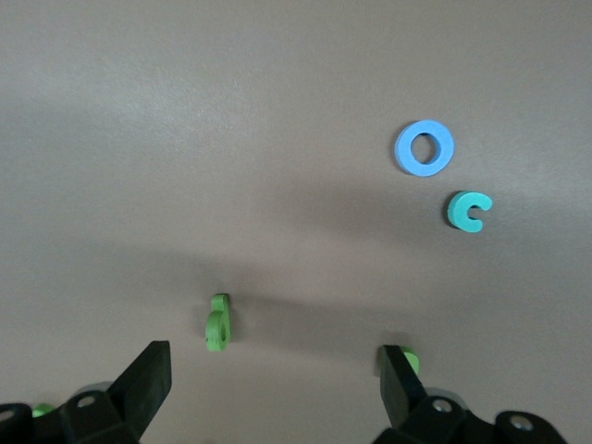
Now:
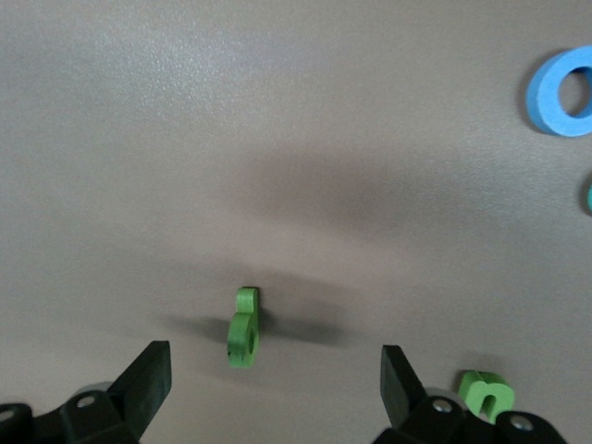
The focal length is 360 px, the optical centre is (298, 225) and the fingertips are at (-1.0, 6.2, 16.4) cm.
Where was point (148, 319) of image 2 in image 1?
[137, 308]
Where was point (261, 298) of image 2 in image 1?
[230, 299]
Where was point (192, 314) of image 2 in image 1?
[175, 304]
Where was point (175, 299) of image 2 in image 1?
[162, 294]
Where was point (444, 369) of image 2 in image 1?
[367, 346]
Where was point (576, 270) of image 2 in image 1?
[449, 266]
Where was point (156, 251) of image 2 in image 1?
[144, 257]
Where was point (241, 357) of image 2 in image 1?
[217, 343]
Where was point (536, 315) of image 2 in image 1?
[428, 300]
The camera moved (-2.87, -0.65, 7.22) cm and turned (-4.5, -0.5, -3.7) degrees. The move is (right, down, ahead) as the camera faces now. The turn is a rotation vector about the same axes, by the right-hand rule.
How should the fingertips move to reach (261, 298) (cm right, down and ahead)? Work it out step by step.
In image 1: (230, 299)
Lens distortion: small
Corrected for the turn = (230, 299) rotated by (4.5, 0.5, 3.7) degrees = (230, 266)
Disparity in y = 266 - 298 = -32 px
Pixels from centre = 266 - 225 = 41 px
Depth = (focal length * move down - pixels from centre * move ahead) / disparity = (360 * (-0.65) - 41 * 7.22) / (-32) = (-234 - 296.02) / (-32) = -530.02 / (-32) = 16.6 cm
Right of the camera = (x - centre x) * depth / focal length = (261 - 298) * 16.6 / 360 = -1.7 cm
Down from the camera = (y - centre y) * depth / focal length = (298 - 225) * 16.6 / 360 = 3.4 cm
From the fingertips = (right, down, depth) - fingertips = (-1.7, 3.4, 16.6) - (-1.0, 6.2, 16.4) = (-0.7, -2.8, 0.2) cm
Between the fingers? no
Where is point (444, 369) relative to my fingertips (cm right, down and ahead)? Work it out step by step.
In image 1: (367, 346)
Lens distortion: small
Corrected for the turn = (367, 346) rotated by (4.5, 0.5, 3.7) degrees = (362, 320)
Disparity in x = 362 - 444 = -82 px
Pixels from centre = 362 - 298 = 64 px
Depth = (focal length * move right - pixels from centre * move ahead) / disparity = (360 * (-2.87) - 64 * 7.22) / (-82) = (-1033.2 - 462.08) / (-82) = -1495.28 / (-82) = 18.2 cm
Right of the camera = (x - centre x) * depth / focal length = (444 - 298) * 18.2 / 360 = 7.4 cm
Down from the camera = (y - centre y) * depth / focal length = (369 - 225) * 18.2 / 360 = 7.3 cm
From the fingertips = (right, down, depth) - fingertips = (7.4, 7.3, 18.2) - (-1.0, 6.2, 16.4) = (8.4, 1.1, 1.8) cm
Between the fingers? no
